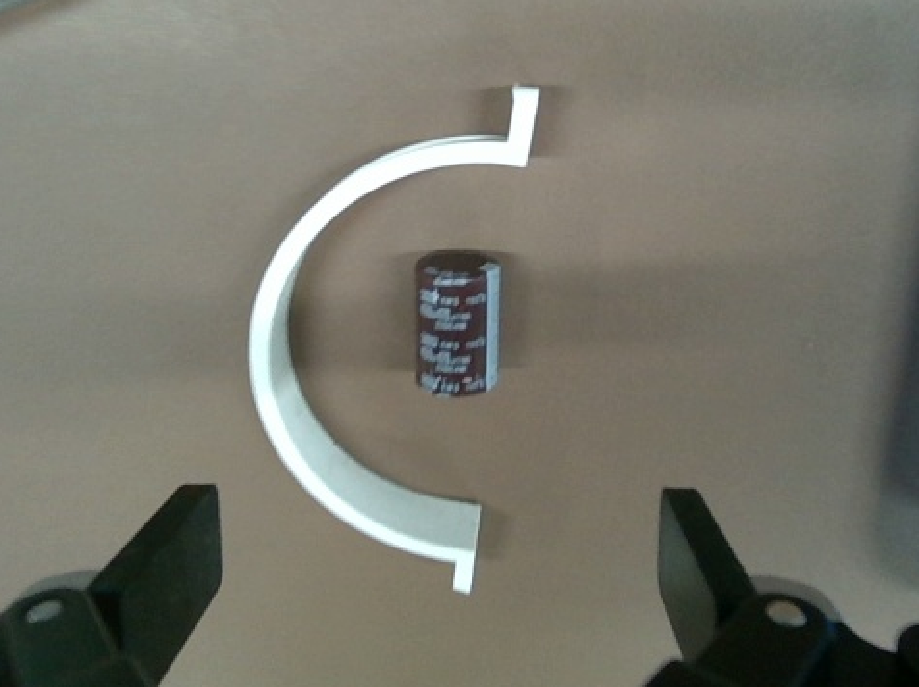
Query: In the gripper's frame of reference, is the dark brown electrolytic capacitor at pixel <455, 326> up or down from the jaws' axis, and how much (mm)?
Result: 27 mm up
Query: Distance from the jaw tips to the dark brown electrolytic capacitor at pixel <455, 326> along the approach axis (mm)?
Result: around 95 mm
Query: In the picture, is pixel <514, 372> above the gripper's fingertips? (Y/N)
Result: Y
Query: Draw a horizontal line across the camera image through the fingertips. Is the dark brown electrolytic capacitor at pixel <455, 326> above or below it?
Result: above
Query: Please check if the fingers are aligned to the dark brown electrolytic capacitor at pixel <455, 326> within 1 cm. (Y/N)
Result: N
